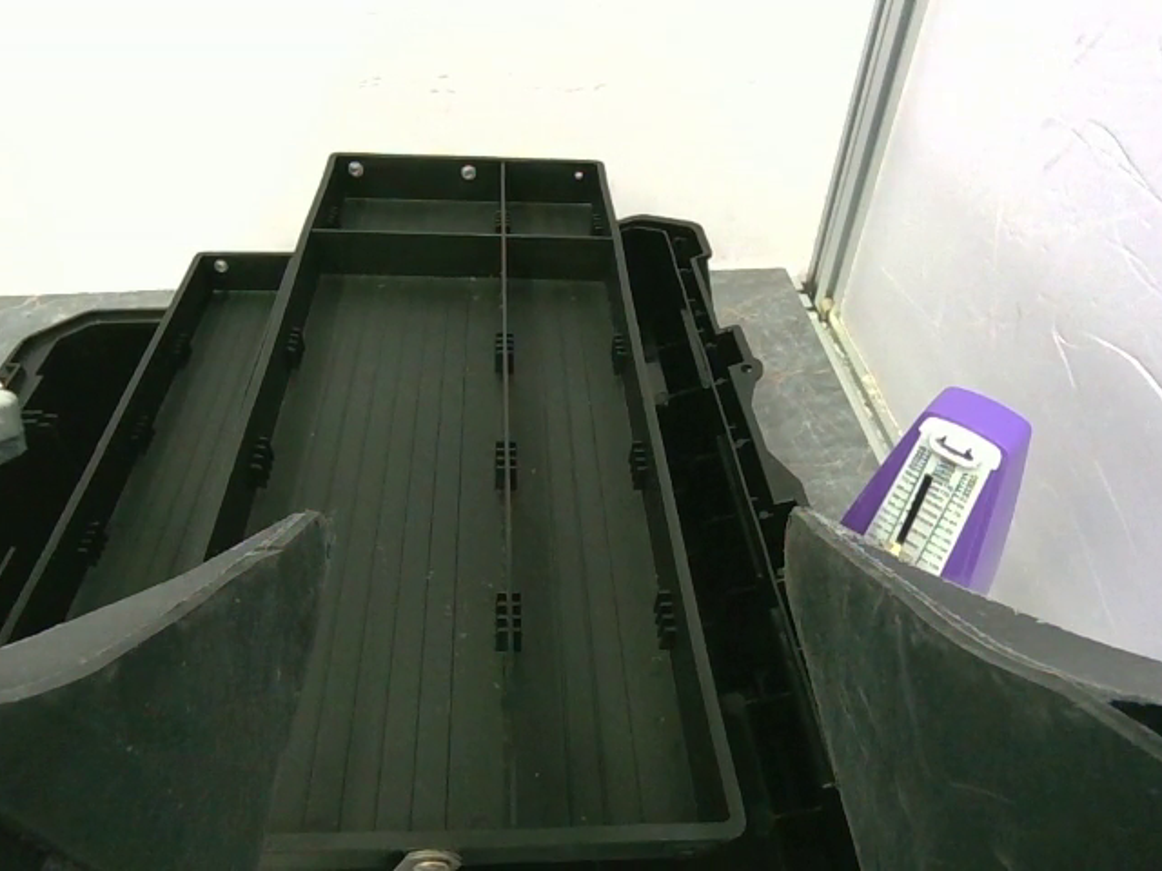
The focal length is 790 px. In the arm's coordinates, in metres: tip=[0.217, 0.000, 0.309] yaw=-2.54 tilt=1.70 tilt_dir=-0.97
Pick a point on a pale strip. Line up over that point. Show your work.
Pale strip: at (928, 507)
Spot straight below the gripper: (563, 769)
Offset right in the picture: about 0.155 m
Offset up in the picture: about 0.127 m
Picture right, in the arm's axes = (cos(yaw), sin(yaw)) = (cos(-2.54), sin(-2.54)) = (-0.824, -0.566)
Picture up, in the arm's axes = (-sin(yaw), cos(yaw)) = (0.566, -0.824)
Move = offset right * picture right + offset up * picture up = 0.155 * (-0.824, -0.566) + 0.127 * (0.566, -0.824) = (-0.056, -0.192) m
Goal = tip + move = (0.217, 0.000) + (-0.056, -0.192) = (0.161, -0.192) m
Distance to move = sqrt((-0.056)^2 + (-0.192)^2) = 0.200 m
Lined up before the move (within 0.02 m)? 0.200 >= 0.02, so no
